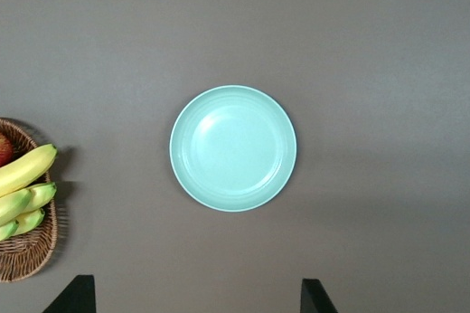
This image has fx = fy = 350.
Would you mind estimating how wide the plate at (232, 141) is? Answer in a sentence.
The span of the plate at (232, 141) from edge to edge is 19.7 centimetres.
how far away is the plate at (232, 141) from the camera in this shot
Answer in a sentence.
The picture puts the plate at (232, 141) at a depth of 56.8 centimetres.
